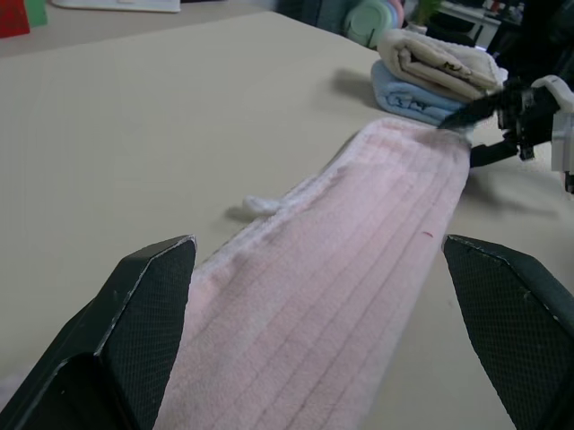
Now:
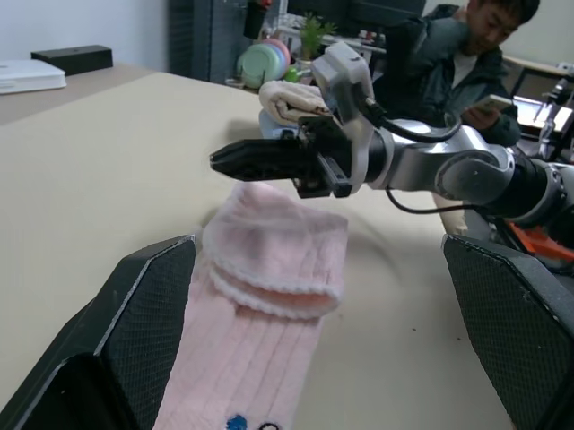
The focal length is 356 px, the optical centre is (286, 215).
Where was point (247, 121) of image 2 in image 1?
[356, 73]
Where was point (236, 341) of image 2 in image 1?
[333, 298]
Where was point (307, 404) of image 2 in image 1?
[409, 389]
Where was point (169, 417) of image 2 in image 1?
[254, 361]
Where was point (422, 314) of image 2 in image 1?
hidden
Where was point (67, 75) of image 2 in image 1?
[182, 2]
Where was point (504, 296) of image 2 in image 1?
on the gripper
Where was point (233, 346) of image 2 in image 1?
[330, 302]
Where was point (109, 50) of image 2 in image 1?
out of view
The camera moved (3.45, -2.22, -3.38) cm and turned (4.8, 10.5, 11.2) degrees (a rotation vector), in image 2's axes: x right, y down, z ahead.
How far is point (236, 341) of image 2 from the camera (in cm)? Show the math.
Same point in image 1: (333, 298)
Lens distortion: small
Corrected for the turn = (333, 298) rotated by (-4.8, -10.5, -11.2) degrees = (286, 324)
Disparity in x = 286 − 236 = 50 px
Pixels from centre = 286 − 286 = 0 px
Depth = (focal length × move right − pixels from centre × move ahead) ÷ disparity = (356 × 3.45 − 0 × (-3.38)) ÷ 50 = (1228.2 − 0) ÷ 50 = 1228.2 ÷ 50 = 24.6 cm
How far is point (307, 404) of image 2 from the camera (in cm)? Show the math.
Same point in image 1: (409, 389)
Lens distortion: small
Corrected for the turn = (409, 389) rotated by (-4.8, -10.5, -11.2) degrees = (377, 396)
Disparity in x = 377 − 307 = 70 px
Pixels from centre = 377 − 286 = 91 px
Depth = (focal length × move right − pixels from centre × move ahead) ÷ disparity = (356 × 3.45 − 91 × (-3.38)) ÷ 70 = (1228.2 − (-307.58)) ÷ 70 = 1535.78 ÷ 70 = 21.9 cm
